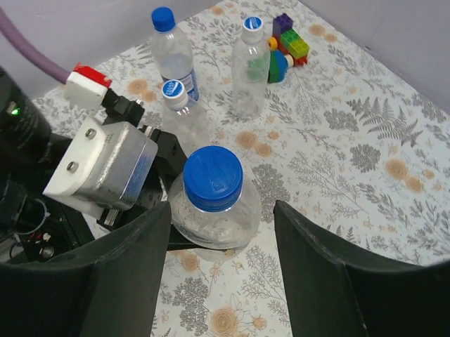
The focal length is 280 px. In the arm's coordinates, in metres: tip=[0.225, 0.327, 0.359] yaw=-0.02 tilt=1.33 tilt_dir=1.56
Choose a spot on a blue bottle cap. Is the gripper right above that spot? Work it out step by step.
Blue bottle cap: at (213, 173)
Where the gripper would land: (222, 207)
Gap right in the picture ≈ -0.003 m
Gap up in the picture ≈ 0.009 m
Picture right, in the arm's axes = (cos(yaw), sin(yaw)) = (cos(-0.02), sin(-0.02)) = (1.000, -0.020)
Picture up, in the arm's axes = (-sin(yaw), cos(yaw)) = (0.020, 1.000)
Move = gap right × picture right + gap up × picture up = -0.003 × (1.000, -0.020) + 0.009 × (0.020, 1.000) = (-0.003, 0.009) m
Goal = tip + move = (0.225, 0.327) + (-0.003, 0.009) = (0.222, 0.336) m
Distance to move = √((-0.003)² + 0.009²) = 0.009 m
Lined up (within 0.02 m)? 0.009 < 0.02, so yes
